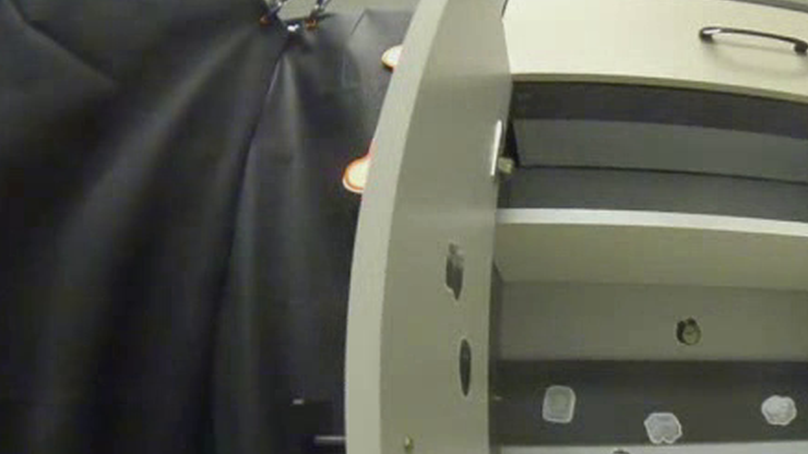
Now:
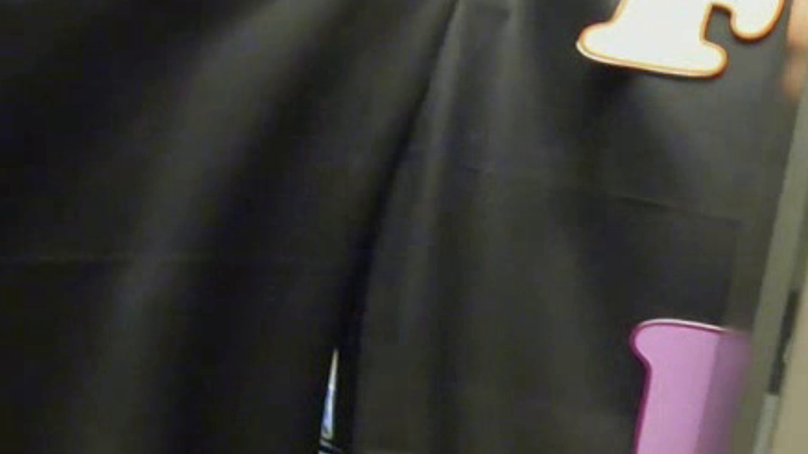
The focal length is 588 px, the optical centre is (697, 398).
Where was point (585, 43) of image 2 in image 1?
[350, 180]
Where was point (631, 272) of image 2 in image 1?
hidden
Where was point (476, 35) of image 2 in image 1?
[267, 182]
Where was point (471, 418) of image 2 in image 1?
out of view
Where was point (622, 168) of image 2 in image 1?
hidden
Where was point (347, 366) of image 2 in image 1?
out of view
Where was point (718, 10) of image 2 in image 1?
hidden
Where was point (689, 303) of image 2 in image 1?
hidden
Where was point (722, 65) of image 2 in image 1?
hidden
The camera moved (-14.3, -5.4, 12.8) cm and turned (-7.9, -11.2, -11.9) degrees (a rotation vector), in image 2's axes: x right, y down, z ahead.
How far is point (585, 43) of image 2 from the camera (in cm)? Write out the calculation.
In image 1: (350, 180)
Lens distortion: too large to triangulate
Depth by eye: about 60.3 cm
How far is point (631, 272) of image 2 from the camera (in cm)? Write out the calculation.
In image 1: hidden, so can't triangulate
Depth by eye: about 69.9 cm
